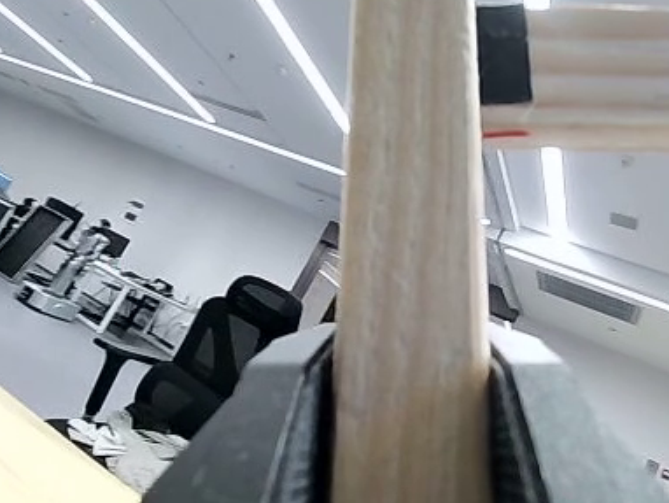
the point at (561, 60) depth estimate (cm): 12.9
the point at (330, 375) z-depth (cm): 7.8
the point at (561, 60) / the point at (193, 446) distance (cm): 11.9
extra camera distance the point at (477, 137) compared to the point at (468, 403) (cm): 2.3
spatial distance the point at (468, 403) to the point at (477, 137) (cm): 4.8
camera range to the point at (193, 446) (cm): 6.2
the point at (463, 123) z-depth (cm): 9.6
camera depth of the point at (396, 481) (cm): 6.9
